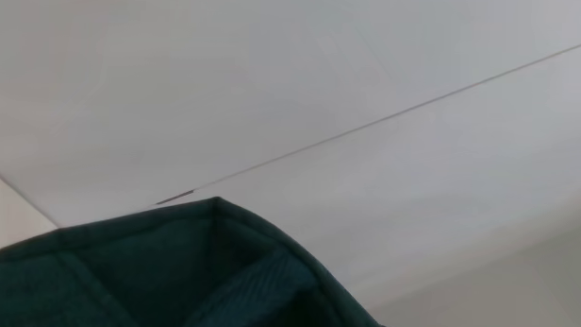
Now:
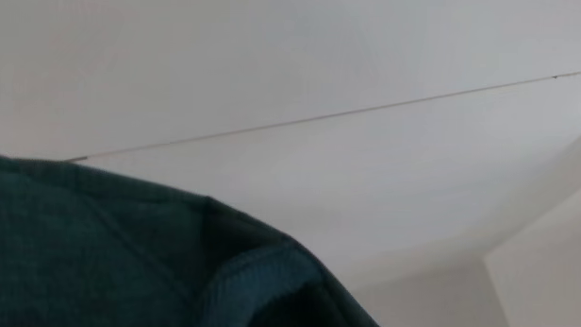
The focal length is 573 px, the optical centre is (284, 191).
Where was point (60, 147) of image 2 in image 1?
[169, 186]
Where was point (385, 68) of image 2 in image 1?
[467, 49]
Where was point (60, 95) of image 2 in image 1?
[162, 141]
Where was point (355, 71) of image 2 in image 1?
[436, 59]
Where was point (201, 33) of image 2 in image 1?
[279, 58]
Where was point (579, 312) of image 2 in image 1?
out of view
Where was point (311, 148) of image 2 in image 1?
[403, 141]
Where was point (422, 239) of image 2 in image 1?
[535, 208]
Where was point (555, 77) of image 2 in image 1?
out of view
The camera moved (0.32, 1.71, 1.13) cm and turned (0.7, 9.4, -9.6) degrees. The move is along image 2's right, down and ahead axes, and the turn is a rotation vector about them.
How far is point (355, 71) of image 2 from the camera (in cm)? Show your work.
Match in image 1: (436, 59)
Lens distortion: small
Without the rotation = (436, 59) rotated by (-0.7, -9.4, 9.6) degrees = (357, 89)
Disparity in y = 89 − 71 = 18 px
Pixels from centre = 89 − 191 = -102 px
Depth = (focal length × move down − pixels from centre × move ahead) ÷ disparity = (573 × 1.71 − (-102) × 1.13) ÷ 18 = (979.83 − (-115.26)) ÷ 18 = 1095.09 ÷ 18 = 60.8 cm
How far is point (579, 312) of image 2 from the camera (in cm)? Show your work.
Match in image 1: out of view, so can't triangulate
Depth ≈ 165.1 cm
